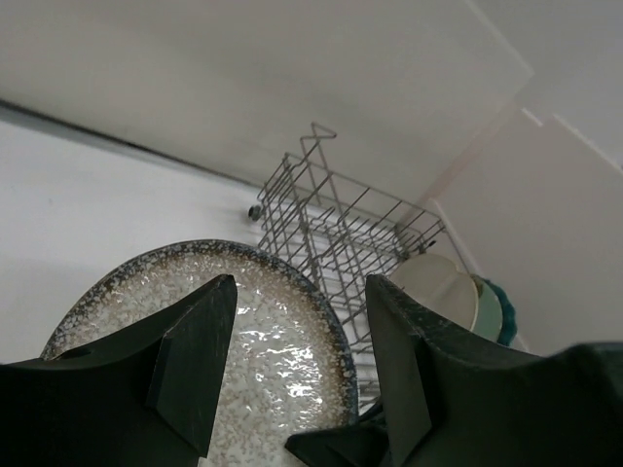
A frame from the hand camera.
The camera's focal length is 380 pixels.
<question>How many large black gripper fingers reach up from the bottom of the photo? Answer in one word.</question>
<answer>Two</answer>
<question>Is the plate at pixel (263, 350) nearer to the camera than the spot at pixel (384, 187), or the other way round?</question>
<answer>the plate at pixel (263, 350)</answer>
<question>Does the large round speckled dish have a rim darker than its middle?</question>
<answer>Yes, its rim is darker than its middle.</answer>
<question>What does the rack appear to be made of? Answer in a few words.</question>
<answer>Metal wire</answer>
